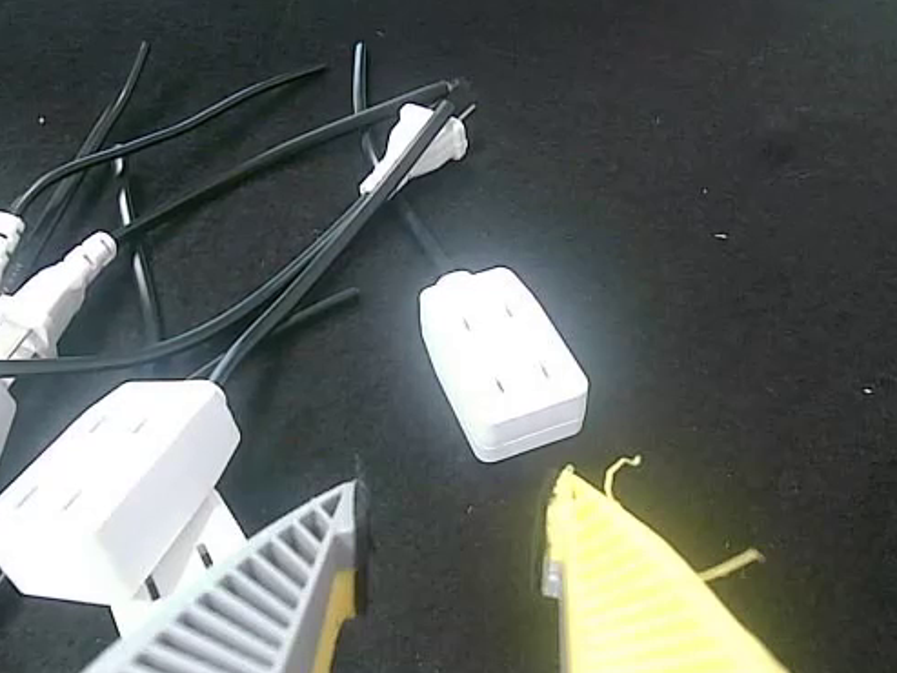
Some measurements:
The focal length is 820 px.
Can I get the width of the white outlet socket, in cm?
3.3 cm.
Estimate the actual length of the white outlet socket. (Unit: cm)
5.3 cm.
